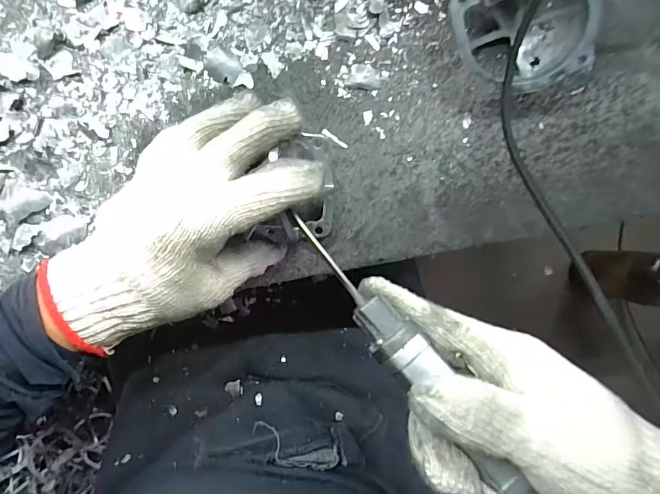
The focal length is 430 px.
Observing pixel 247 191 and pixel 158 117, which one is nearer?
pixel 247 191

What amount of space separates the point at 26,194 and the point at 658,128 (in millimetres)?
469

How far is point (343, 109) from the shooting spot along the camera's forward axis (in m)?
0.317

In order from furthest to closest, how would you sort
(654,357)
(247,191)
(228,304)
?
(654,357) > (228,304) > (247,191)

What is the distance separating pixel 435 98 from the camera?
32.2 centimetres

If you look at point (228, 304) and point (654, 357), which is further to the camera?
point (654, 357)

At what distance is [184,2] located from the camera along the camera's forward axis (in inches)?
11.84

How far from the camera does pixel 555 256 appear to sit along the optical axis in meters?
1.177

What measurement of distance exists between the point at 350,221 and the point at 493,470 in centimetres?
17.1

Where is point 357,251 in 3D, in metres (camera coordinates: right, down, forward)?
(0.019, 0.002, 0.320)

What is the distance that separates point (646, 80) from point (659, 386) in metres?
1.114

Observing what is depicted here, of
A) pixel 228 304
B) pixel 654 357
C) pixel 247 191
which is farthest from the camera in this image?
pixel 654 357

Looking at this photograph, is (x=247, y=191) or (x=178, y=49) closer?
(x=247, y=191)

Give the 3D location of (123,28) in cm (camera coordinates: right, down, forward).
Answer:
(-15.6, -16.5, 30.0)

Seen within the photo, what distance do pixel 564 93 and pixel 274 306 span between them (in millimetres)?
325

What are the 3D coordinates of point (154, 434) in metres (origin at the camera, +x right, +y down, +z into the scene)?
(-0.158, 0.166, 0.378)

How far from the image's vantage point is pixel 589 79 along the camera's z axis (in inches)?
13.04

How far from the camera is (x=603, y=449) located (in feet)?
0.673

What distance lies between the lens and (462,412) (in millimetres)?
212

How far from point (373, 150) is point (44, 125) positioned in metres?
0.246

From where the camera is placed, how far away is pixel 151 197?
0.252 meters

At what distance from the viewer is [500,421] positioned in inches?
8.20

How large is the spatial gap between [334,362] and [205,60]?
11.35 inches
